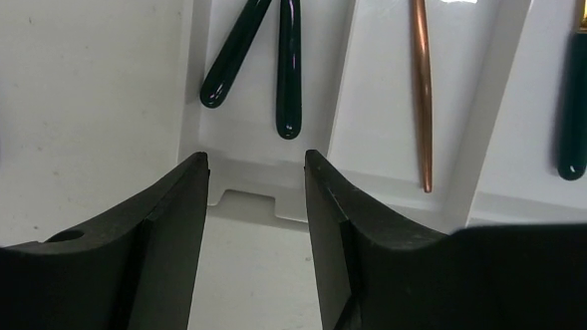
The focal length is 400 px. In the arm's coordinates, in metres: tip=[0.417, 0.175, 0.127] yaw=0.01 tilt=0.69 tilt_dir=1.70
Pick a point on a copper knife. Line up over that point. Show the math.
Copper knife: pixel (418, 17)
Going straight down, the gripper lands at: (275, 114)
Offset right in the image ≈ 0.079 m
Offset up in the image ≈ 0.055 m
Image right, in the arm's axes = (cos(yaw), sin(yaw)) = (cos(0.01), sin(0.01)) = (1.000, 0.010)
Image up, in the arm's axes = (-sin(yaw), cos(yaw)) = (-0.010, 1.000)
Move = offset right × image right + offset up × image up = 0.079 × (1.000, 0.010) + 0.055 × (-0.010, 1.000) = (0.078, 0.056) m
Goal = tip + move = (0.417, 0.175) + (0.078, 0.056) = (0.495, 0.231) m
Distance to move = √(0.078² + 0.056²) = 0.096 m
Lined up before moving (within 0.02 m)? 0.096 ≥ 0.02, so no
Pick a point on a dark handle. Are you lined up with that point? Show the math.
Dark handle: pixel (572, 106)
Going straight down, the gripper lands at: (275, 114)
Offset right in the image ≈ 0.165 m
Offset up in the image ≈ 0.006 m
Image right, in the arm's axes = (cos(yaw), sin(yaw)) = (cos(0.01), sin(0.01)) = (1.000, 0.010)
Image up, in the arm's axes = (-sin(yaw), cos(yaw)) = (-0.010, 1.000)
Move = offset right × image right + offset up × image up = 0.165 × (1.000, 0.010) + 0.006 × (-0.010, 1.000) = (0.165, 0.008) m
Goal = tip + move = (0.417, 0.175) + (0.165, 0.008) = (0.582, 0.183) m
Distance to move = √(0.165² + 0.008²) = 0.165 m
Lined up (within 0.02 m)? 0.165 ≥ 0.02, so no
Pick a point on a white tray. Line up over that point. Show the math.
White tray: pixel (248, 200)
Going straight down, the gripper lands at: (275, 114)
Offset right in the image ≈ -0.017 m
Offset up in the image ≈ -0.053 m
Image right, in the arm's axes = (cos(yaw), sin(yaw)) = (cos(0.01), sin(0.01)) = (1.000, 0.010)
Image up, in the arm's axes = (-sin(yaw), cos(yaw)) = (-0.010, 1.000)
Move = offset right × image right + offset up × image up = -0.017 × (1.000, 0.010) + (-0.053) × (-0.010, 1.000) = (-0.016, -0.053) m
Goal = tip + move = (0.417, 0.175) + (-0.016, -0.053) = (0.401, 0.122) m
Distance to move = √((-0.016)² + (-0.053)²) = 0.055 m
Lined up before moving (within 0.02 m)? 0.055 ≥ 0.02, so no
